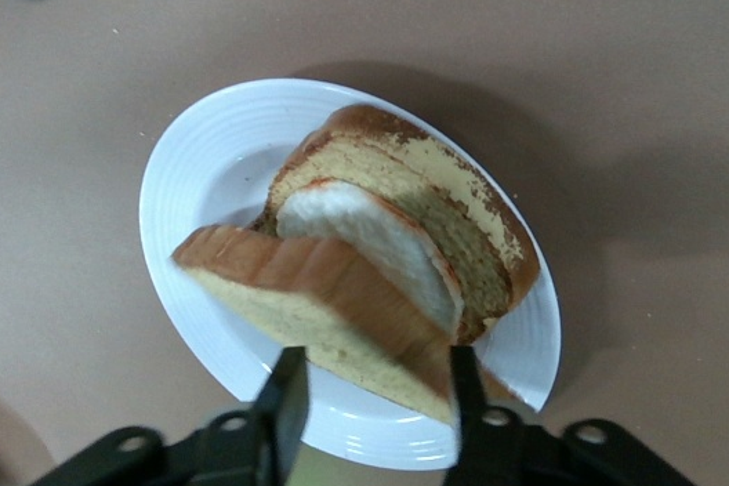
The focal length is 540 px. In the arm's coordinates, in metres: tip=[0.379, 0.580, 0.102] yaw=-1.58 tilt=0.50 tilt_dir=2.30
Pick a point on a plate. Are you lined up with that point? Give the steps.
Plate: at (189, 189)
Where the gripper would land: (381, 366)
Gap right in the image ≈ -0.126 m
Gap up in the image ≈ 0.011 m
Image right, in the arm's axes = (cos(yaw), sin(yaw)) = (cos(-1.58), sin(-1.58)) = (-0.009, -1.000)
Image up, in the arm's axes = (-sin(yaw), cos(yaw)) = (1.000, -0.009)
Move = gap right × image right + gap up × image up = -0.126 × (-0.009, -1.000) + 0.011 × (1.000, -0.009) = (0.012, 0.126) m
Target = tip + move = (0.379, 0.580) + (0.012, 0.126) = (0.391, 0.706) m
Length of the move = √(0.012² + 0.126²) = 0.127 m
Lined up (within 0.02 m)? 0.127 ≥ 0.02, so no
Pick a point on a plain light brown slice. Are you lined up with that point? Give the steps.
Plain light brown slice: at (321, 307)
Where the gripper would land: (381, 366)
Gap right in the image ≈ -0.013 m
Gap up in the image ≈ 0.026 m
Image right, in the arm's axes = (cos(yaw), sin(yaw)) = (cos(-1.58), sin(-1.58)) = (-0.009, -1.000)
Image up, in the arm's axes = (-sin(yaw), cos(yaw)) = (1.000, -0.009)
Move = gap right × image right + gap up × image up = -0.013 × (-0.009, -1.000) + 0.026 × (1.000, -0.009) = (0.026, 0.013) m
Target = tip + move = (0.379, 0.580) + (0.026, 0.013) = (0.405, 0.593) m
Length of the move = √(0.026² + 0.013²) = 0.029 m
Lined up (within 0.02 m)? 0.029 ≥ 0.02, so no
